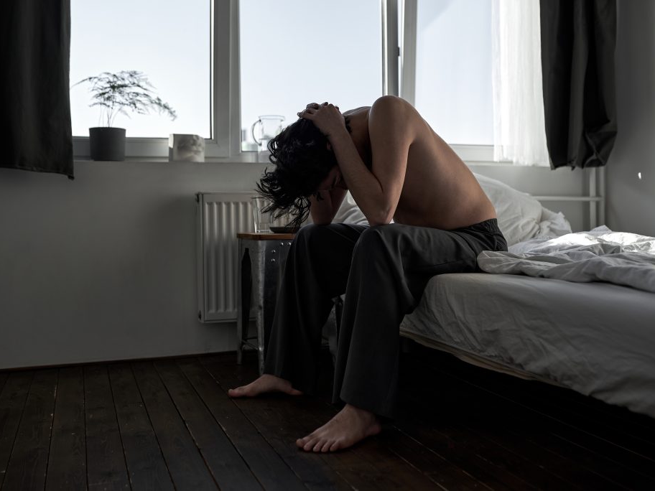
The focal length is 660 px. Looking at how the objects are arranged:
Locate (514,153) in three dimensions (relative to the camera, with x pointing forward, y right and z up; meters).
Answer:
(2.99, 0.85, 0.42)

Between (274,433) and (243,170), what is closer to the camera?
(274,433)

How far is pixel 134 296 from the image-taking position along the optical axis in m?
2.56

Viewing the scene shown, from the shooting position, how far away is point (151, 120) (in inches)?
107

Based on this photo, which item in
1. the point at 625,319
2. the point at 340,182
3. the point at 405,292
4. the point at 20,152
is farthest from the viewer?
the point at 20,152

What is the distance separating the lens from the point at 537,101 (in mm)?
3041

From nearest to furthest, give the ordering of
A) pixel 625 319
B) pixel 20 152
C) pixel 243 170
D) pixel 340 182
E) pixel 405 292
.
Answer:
pixel 625 319 < pixel 405 292 < pixel 340 182 < pixel 20 152 < pixel 243 170

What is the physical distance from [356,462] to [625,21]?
2.54m

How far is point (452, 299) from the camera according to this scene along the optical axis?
1.63m

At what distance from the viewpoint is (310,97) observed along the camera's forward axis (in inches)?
114

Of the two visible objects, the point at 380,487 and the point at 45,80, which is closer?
the point at 380,487

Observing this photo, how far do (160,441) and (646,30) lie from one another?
264 centimetres

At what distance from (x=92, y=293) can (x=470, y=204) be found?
58.1 inches

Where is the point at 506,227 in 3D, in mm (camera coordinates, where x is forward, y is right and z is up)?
(2563, 699, 69)

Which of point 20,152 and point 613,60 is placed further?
point 613,60

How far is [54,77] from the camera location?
2368 mm

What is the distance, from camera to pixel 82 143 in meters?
2.60

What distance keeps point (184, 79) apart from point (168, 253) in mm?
738

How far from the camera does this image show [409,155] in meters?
1.79

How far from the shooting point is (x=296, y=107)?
288 cm

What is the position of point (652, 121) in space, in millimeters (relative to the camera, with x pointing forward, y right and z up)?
(2890, 1430, 545)

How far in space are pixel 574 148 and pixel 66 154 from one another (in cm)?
213

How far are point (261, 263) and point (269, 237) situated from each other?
4.4 inches
